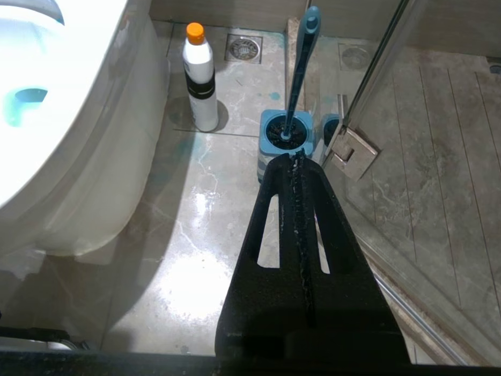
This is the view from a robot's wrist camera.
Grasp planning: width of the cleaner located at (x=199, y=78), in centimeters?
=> About 5.9 cm.
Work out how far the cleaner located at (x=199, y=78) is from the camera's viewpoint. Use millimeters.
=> About 681 mm.
